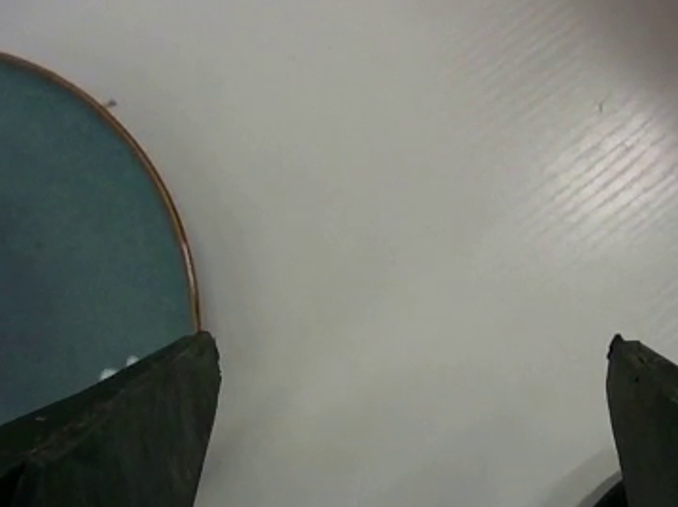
Q: Please report the distance between the lens and the spot at column 46, row 284. Reply in plain English.
A: It's about 30 centimeters away.
Q: Please report the distance between the lens and the spot at column 402, row 114. Reply in plain English.
A: It's about 28 centimeters away.
Q: Please report the distance between the lens and the spot at column 175, row 231. Reply in plain English.
A: It's about 27 centimeters away.
Q: Please report the distance between the lens and the spot at column 527, row 78. Reply in plain English.
A: It's about 27 centimeters away.
